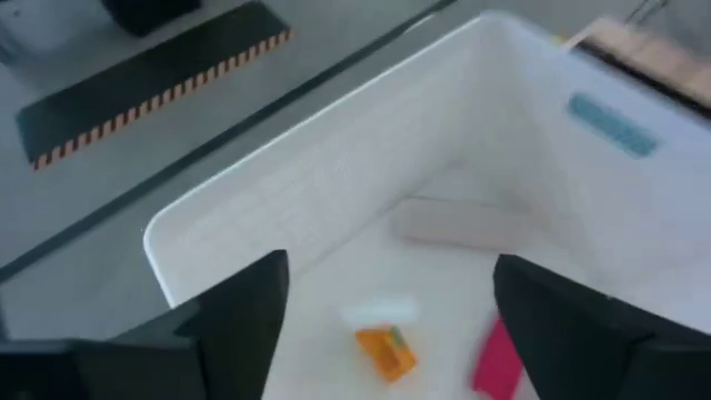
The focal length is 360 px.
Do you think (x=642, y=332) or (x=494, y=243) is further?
(x=494, y=243)

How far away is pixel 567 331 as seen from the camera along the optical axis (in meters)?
0.073

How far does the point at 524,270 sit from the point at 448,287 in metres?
0.362

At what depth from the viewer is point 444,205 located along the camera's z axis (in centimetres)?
47.3

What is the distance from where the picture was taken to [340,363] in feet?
1.302

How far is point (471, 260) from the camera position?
45.2 centimetres

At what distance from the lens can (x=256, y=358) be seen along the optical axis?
0.082 meters

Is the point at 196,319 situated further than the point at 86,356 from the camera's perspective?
Yes

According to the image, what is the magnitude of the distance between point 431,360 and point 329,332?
0.118m

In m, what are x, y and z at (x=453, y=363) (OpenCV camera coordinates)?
(0.104, 0.174, 0.391)

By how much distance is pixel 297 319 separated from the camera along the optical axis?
42.6cm

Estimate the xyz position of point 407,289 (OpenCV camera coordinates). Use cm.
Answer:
(5.9, 10.3, 43.6)

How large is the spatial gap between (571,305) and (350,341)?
0.367 meters

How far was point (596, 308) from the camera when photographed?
0.227 feet

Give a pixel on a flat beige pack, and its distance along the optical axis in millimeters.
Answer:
[456,222], 461 millimeters

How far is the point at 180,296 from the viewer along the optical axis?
10.28 inches

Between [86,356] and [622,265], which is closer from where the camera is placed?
[86,356]
